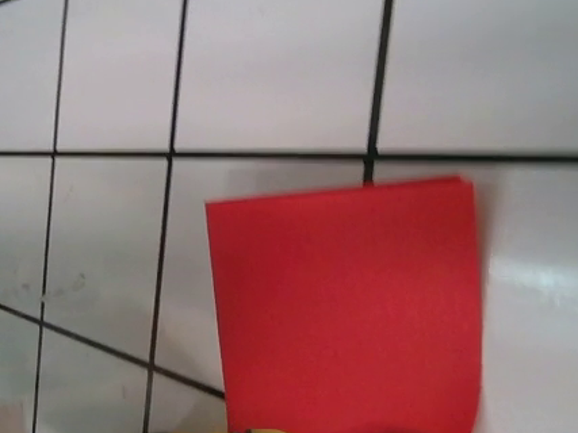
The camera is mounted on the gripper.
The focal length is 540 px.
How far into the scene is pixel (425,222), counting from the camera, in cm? 17.1 centimetres.
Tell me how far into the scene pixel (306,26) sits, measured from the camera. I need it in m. 0.207 metres.
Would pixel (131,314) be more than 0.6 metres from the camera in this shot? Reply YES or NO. NO.
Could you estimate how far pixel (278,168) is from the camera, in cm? 21.0 centimetres.
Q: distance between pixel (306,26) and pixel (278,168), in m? 0.053 metres.
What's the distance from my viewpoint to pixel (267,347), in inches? 7.9 inches.
